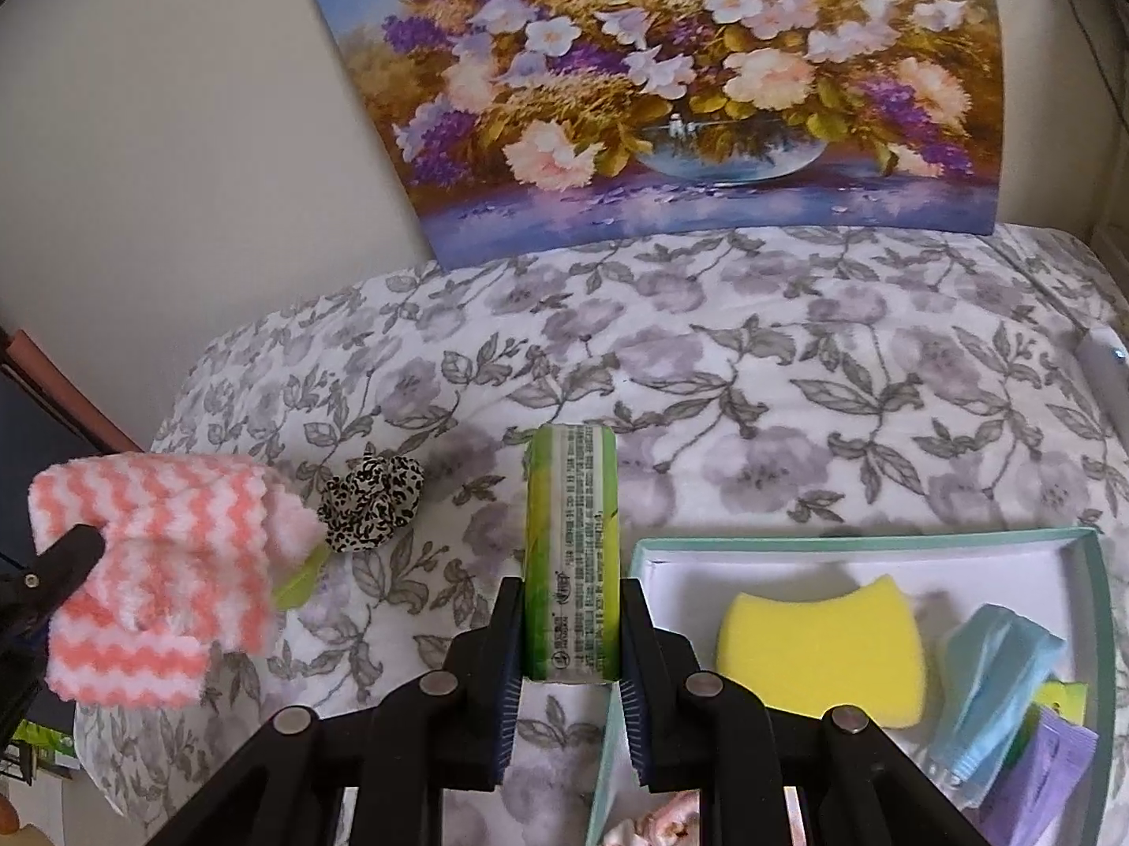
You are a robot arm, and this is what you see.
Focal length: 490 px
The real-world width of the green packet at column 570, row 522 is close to 0.02 m.
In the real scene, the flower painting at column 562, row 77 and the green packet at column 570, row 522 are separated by 0.38 m, point to point.
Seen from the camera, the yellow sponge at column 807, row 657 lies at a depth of 0.18 m.
